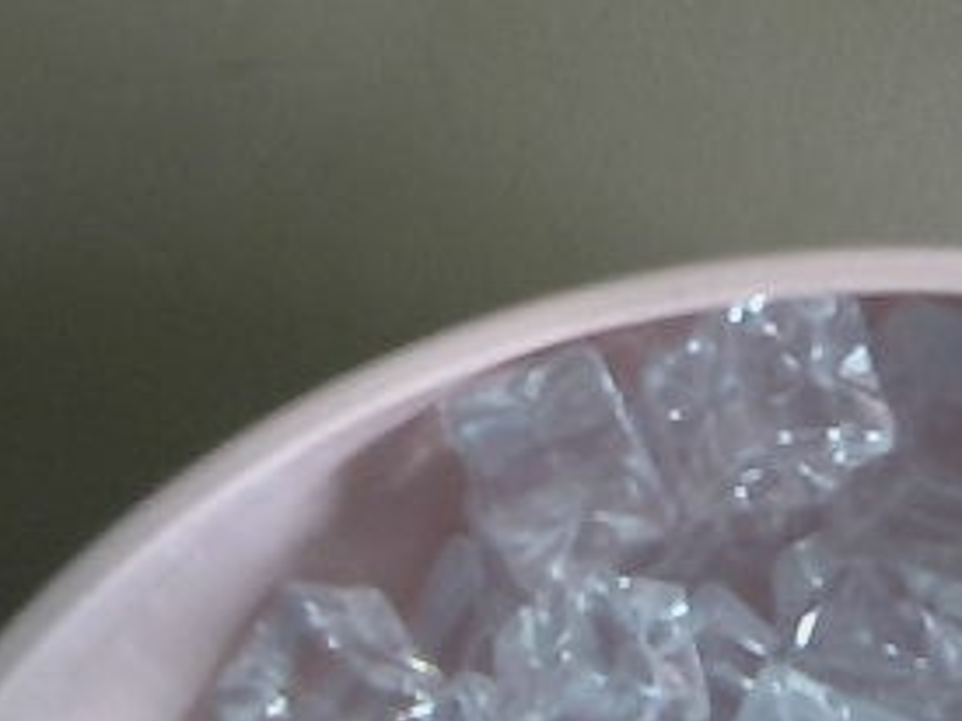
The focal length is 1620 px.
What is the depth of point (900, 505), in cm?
17.9
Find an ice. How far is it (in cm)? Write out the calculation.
Location: (568, 498)
Edge pixels: (469, 510), (639, 437)
Size in pixels = √((639 - 469)² + (510 - 437)²) = 185 px
True size ≈ 2.1 cm
Depth = focal length · true size / size in pixels = 1620 · 2.1 / 185 = 18.4 cm
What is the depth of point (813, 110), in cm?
22.7
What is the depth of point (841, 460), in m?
0.17
